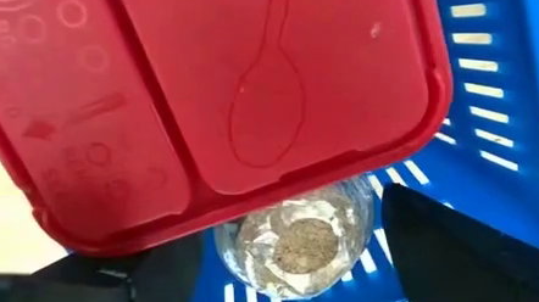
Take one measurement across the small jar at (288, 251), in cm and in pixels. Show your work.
Physical span ≈ 3.4 cm
Edge pixels: (233, 272), (372, 221)
Span in the image = √((372 − 233)² + (272 − 221)²) = 148 px
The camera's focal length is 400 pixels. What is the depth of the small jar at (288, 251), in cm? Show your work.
Distance = focal length × physical span / span in the image = 400 × 3.4 / 148 = 9.2 cm
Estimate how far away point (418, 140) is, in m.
0.06
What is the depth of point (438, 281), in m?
0.08
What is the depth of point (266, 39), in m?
0.05
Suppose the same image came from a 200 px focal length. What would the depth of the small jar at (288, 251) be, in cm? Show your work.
Distance = focal length × physical span / span in the image = 200 × 3.4 / 148 = 4.6 cm
